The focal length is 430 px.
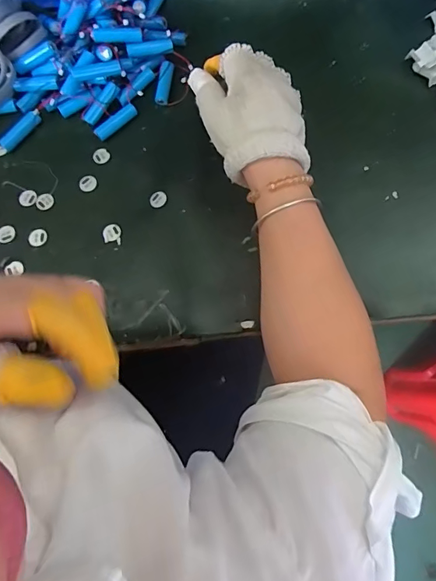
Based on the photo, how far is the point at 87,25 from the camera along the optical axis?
43.6 cm

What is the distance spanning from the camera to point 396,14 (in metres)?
0.459

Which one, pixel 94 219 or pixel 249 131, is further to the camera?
pixel 94 219

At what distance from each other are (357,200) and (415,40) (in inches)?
8.52

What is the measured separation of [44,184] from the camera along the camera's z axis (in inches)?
17.14

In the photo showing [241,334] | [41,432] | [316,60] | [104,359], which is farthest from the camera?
[316,60]

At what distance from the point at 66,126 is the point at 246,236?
225mm

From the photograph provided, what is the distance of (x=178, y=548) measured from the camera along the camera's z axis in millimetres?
194

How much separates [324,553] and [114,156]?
15.04 inches

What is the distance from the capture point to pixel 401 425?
1071 millimetres

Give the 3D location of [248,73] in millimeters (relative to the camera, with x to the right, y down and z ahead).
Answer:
(26, -190, 347)

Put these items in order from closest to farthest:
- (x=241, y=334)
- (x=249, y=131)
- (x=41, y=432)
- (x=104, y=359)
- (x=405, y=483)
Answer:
(x=104, y=359) < (x=41, y=432) < (x=405, y=483) < (x=249, y=131) < (x=241, y=334)

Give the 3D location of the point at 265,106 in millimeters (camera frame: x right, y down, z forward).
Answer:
(40, -157, 341)

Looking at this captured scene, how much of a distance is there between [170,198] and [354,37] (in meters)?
0.293

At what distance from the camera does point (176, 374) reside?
0.537 m

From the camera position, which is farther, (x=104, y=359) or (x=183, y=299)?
(x=183, y=299)

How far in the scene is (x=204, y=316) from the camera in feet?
1.334

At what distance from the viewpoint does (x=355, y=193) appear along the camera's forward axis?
0.421 metres

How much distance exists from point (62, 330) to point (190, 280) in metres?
0.194

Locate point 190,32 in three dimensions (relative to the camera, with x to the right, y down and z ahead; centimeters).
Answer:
(-3.1, -29.9, 45.7)

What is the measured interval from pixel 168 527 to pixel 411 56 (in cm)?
49.4

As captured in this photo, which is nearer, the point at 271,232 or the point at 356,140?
the point at 271,232

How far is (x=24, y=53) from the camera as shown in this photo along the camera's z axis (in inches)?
16.90
